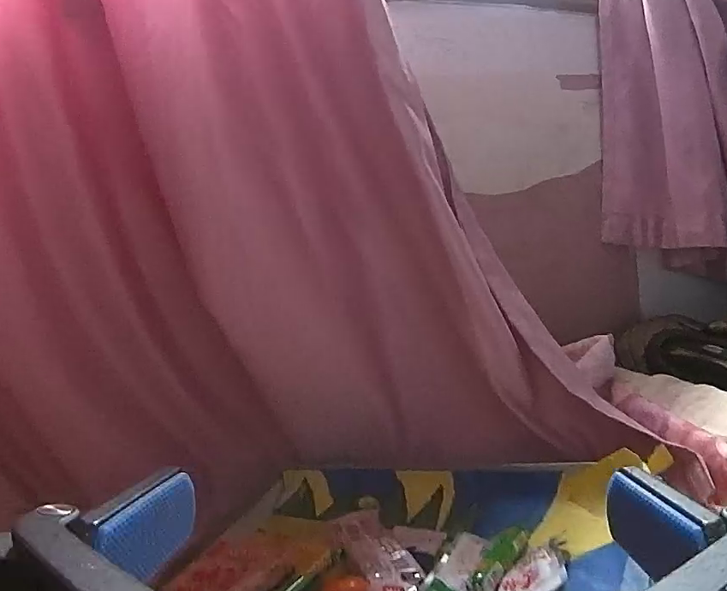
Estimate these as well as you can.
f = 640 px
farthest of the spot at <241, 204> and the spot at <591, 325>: The spot at <591, 325>.
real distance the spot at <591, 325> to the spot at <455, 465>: 36 cm.
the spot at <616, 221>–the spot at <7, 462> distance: 81 cm.
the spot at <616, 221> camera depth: 82 cm.
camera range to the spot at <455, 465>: 58 cm.
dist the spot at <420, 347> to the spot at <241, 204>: 22 cm.
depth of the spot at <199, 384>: 64 cm.
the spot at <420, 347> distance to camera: 62 cm.
